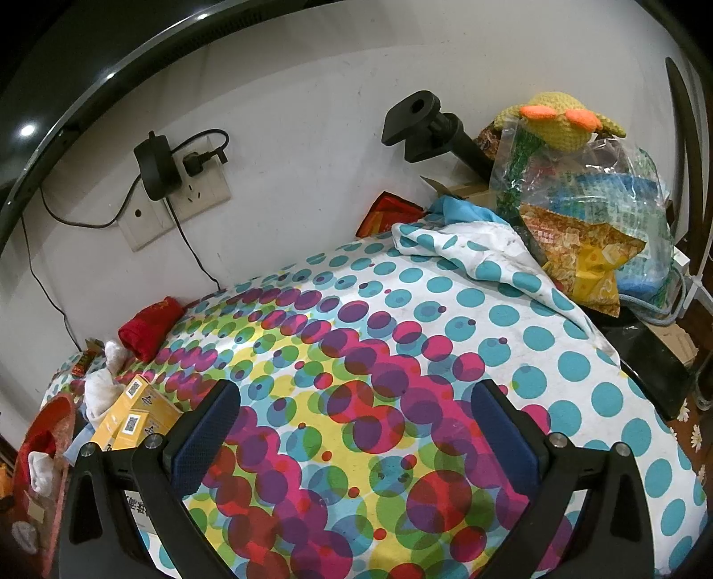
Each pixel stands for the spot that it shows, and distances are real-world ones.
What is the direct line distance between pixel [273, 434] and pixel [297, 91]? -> 339 mm.
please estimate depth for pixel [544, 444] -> 60 mm.
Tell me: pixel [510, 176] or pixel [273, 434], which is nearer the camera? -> Pixel [273, 434].
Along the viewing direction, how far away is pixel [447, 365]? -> 172 mm.
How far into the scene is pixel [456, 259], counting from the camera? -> 232 mm.
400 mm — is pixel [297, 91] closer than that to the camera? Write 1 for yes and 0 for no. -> 1
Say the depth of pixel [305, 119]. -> 262 mm.
